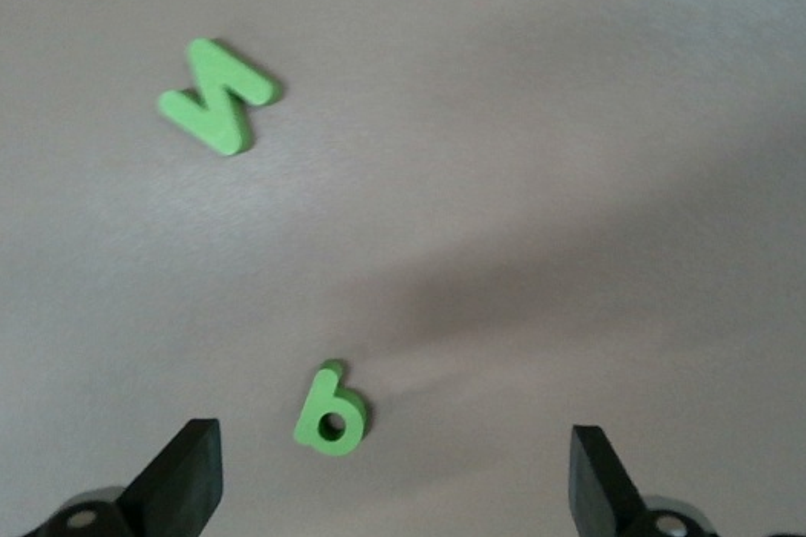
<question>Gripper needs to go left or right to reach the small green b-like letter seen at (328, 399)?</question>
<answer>left</answer>
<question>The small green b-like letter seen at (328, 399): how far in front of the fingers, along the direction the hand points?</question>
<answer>approx. 53mm</answer>
